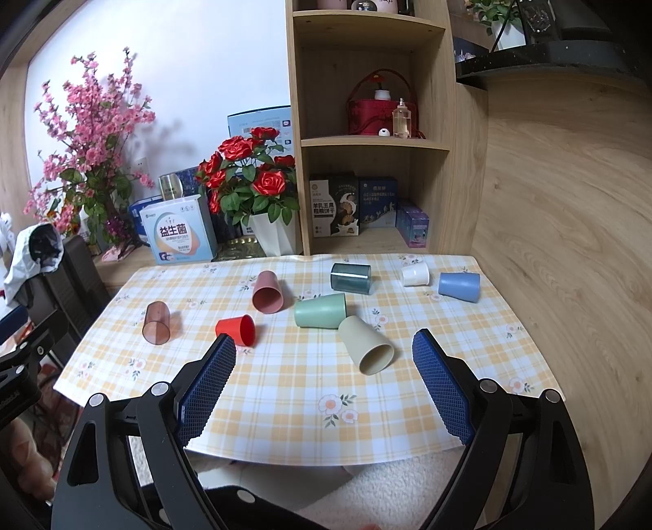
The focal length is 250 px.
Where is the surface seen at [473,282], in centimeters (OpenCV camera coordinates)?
(36.5, 2.8, 52.9)

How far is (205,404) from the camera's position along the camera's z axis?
8.0cm

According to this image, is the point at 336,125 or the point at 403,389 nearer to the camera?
the point at 403,389

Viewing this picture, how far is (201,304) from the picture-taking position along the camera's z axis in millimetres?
612

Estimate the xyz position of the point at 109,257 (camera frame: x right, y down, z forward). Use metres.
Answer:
(-1.092, -0.068, 0.956)

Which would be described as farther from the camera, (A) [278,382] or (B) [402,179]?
(B) [402,179]

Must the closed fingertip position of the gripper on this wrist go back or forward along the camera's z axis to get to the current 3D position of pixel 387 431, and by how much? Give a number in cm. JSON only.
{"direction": "forward", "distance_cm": 19.5}

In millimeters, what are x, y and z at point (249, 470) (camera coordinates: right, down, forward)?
(-242, 669, 625)

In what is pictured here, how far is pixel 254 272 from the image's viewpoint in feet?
2.379

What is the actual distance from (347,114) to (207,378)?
91.8 centimetres

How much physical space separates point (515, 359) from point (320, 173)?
34.94 inches

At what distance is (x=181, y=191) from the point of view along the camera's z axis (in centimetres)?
83.1

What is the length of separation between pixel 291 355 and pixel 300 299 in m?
0.174

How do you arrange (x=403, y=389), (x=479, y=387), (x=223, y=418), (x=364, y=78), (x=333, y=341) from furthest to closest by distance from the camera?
(x=364, y=78) > (x=333, y=341) > (x=403, y=389) > (x=223, y=418) > (x=479, y=387)

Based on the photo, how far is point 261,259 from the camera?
0.771 m

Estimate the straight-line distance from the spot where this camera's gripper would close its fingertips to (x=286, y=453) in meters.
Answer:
0.296

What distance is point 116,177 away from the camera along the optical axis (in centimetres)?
82.1

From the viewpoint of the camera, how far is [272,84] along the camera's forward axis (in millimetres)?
770

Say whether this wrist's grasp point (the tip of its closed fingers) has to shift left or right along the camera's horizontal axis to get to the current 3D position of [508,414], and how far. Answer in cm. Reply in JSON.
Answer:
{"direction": "right", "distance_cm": 5.9}

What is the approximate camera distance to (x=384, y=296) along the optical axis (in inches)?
23.81

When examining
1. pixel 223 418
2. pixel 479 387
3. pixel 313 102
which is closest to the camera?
pixel 479 387

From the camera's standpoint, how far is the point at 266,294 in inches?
23.51

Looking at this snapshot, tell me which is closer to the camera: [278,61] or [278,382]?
[278,382]

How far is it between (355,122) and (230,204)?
509 millimetres

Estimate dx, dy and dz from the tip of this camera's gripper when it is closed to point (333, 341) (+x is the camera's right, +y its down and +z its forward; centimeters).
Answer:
(2.2, 10.4, 36.8)

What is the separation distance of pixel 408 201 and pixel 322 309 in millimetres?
665

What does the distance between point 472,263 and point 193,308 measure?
829 millimetres
